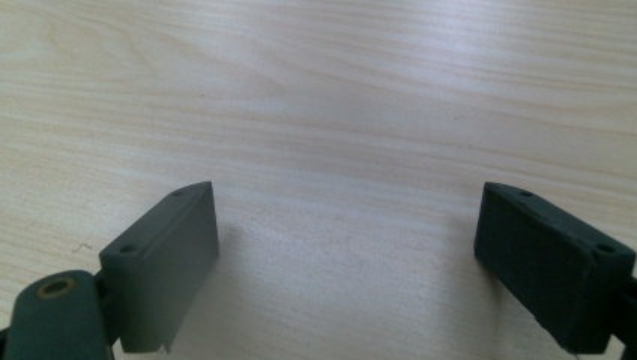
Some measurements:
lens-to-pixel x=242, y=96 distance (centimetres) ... 13.2
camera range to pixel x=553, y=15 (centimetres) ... 15.9
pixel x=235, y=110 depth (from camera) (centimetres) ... 12.9
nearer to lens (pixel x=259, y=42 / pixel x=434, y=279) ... pixel x=434, y=279
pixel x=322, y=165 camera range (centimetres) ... 11.7
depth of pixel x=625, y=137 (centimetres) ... 12.5
